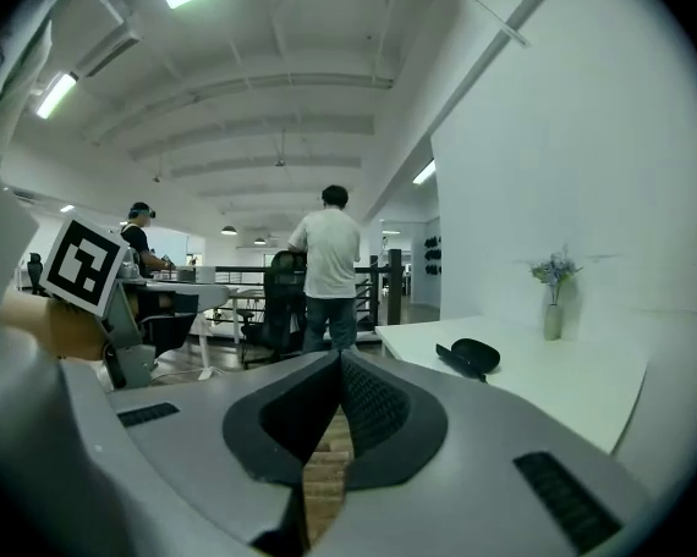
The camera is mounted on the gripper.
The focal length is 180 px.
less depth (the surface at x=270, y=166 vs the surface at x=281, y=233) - the surface at x=270, y=166
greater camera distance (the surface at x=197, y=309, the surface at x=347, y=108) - the surface at x=347, y=108
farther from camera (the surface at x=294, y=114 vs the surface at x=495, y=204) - the surface at x=294, y=114
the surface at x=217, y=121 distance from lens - 2.08 meters
